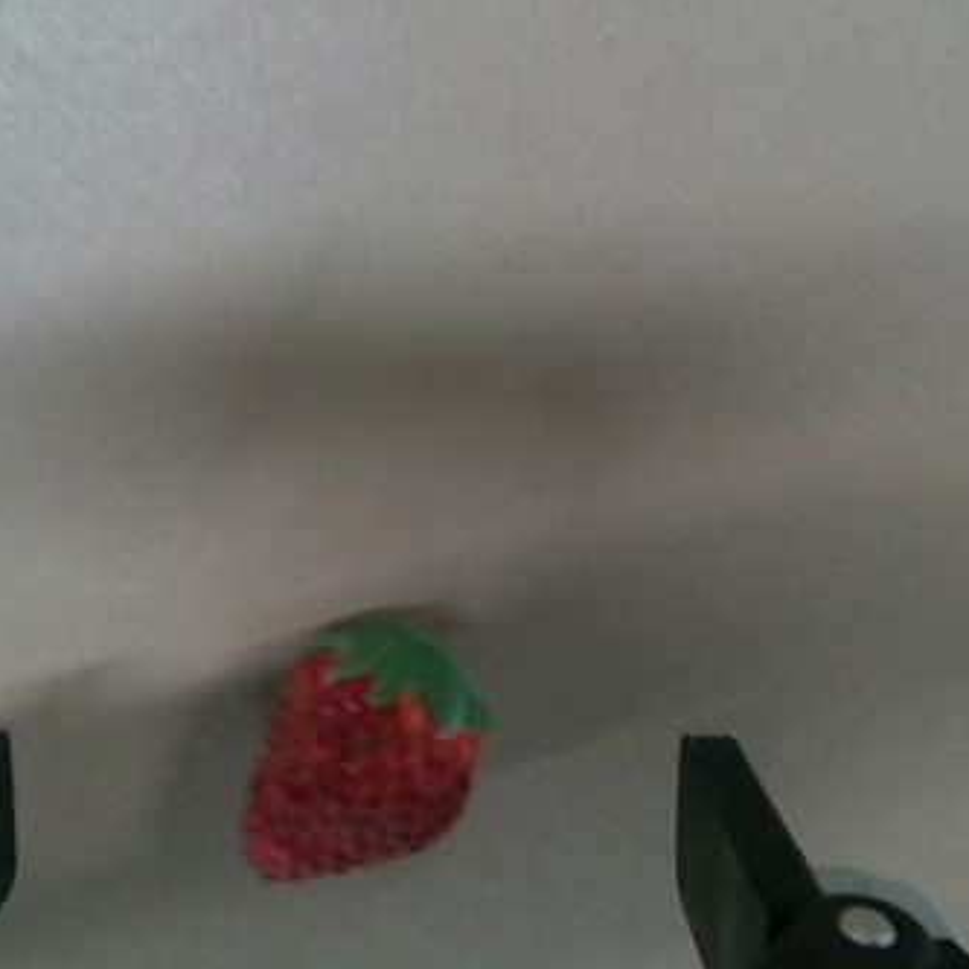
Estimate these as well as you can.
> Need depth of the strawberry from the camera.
Roughly 0.156 meters from the viewpoint.
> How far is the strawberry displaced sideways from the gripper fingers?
Close to 0.004 meters right.
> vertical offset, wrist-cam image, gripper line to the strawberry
I'd say 0.007 meters up.
